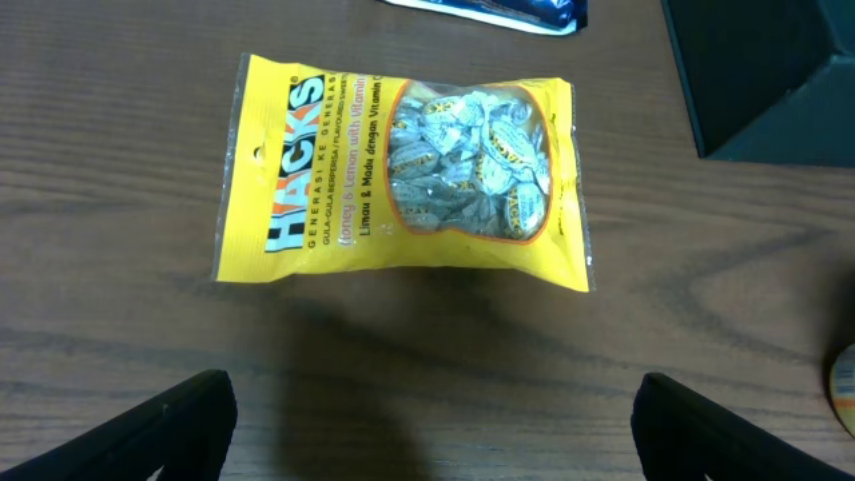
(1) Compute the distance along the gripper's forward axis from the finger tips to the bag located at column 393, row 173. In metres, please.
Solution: approx. 0.109 m
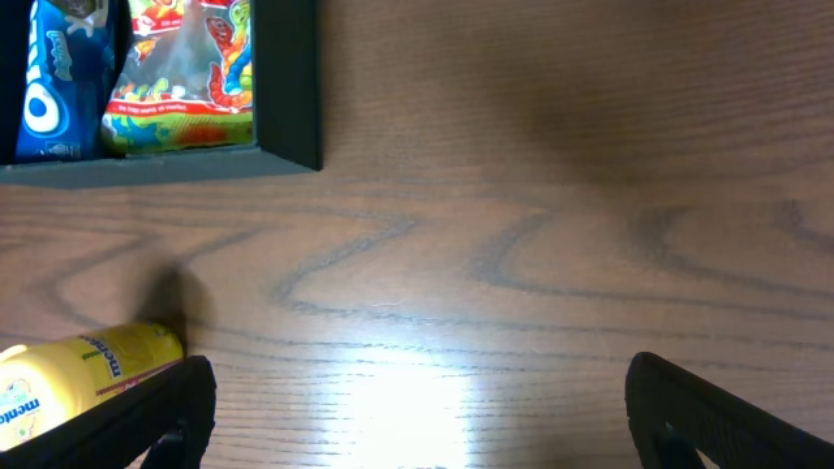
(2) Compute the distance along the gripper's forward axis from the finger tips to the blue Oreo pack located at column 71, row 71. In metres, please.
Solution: approx. 0.210 m
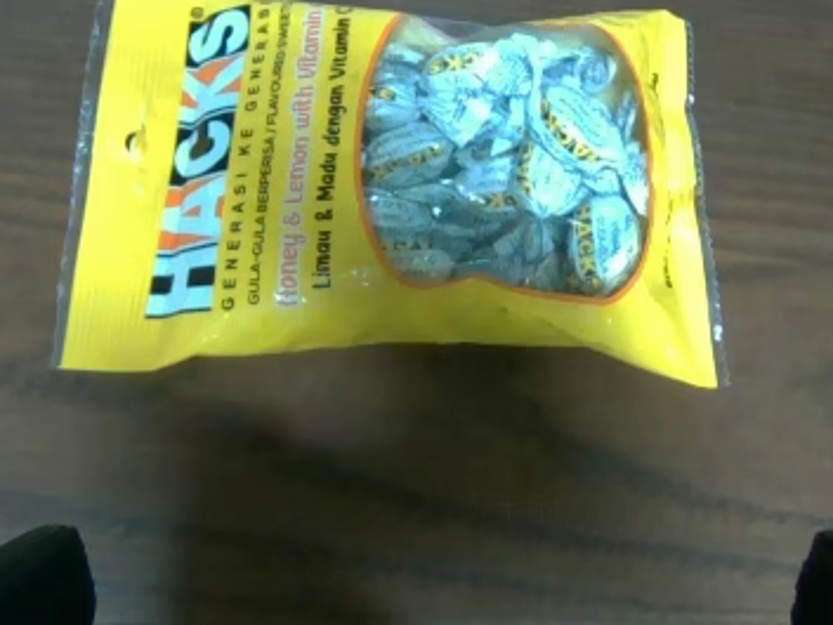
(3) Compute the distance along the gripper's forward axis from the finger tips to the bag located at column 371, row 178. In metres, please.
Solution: approx. 0.109 m
